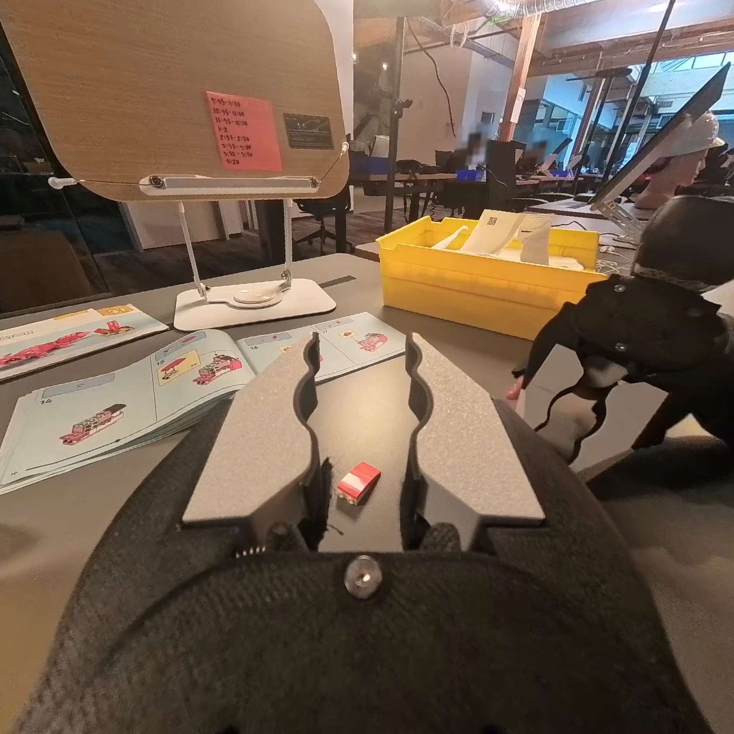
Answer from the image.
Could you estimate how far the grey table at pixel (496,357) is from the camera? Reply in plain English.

The grey table at pixel (496,357) sits about 37.4 cm away.

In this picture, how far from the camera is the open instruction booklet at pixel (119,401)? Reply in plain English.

27.8 cm, roughly.

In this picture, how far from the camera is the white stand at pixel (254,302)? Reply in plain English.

It's about 46.4 cm away.

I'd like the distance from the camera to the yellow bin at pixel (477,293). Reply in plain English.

I'd say 40.7 cm.

